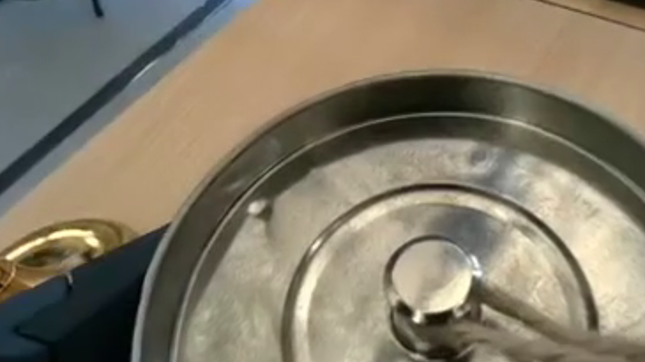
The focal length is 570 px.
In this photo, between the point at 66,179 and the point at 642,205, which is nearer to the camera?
the point at 642,205

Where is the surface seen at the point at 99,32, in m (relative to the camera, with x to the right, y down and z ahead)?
(-0.754, -0.510, 1.991)

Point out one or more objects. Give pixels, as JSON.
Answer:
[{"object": "squat silvery holder", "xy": [446, 249]}]

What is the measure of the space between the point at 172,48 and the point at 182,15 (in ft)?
0.560

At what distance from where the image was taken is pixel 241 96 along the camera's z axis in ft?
0.745

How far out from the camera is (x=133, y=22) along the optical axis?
199.4 centimetres

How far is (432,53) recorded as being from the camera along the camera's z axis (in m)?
0.221

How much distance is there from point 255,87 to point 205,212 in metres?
0.141

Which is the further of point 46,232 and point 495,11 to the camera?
point 495,11

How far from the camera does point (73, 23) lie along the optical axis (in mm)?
2046

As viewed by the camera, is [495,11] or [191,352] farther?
[495,11]

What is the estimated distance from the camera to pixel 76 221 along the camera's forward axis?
0.667ft

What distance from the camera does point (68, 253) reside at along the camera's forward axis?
18.5 cm

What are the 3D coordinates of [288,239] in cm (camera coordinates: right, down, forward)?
(-0.5, 0.9, 9.6)

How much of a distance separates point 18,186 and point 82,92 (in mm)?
350

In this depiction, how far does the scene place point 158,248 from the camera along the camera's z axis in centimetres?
8.5

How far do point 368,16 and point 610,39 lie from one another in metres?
0.099

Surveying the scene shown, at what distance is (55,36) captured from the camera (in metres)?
2.020
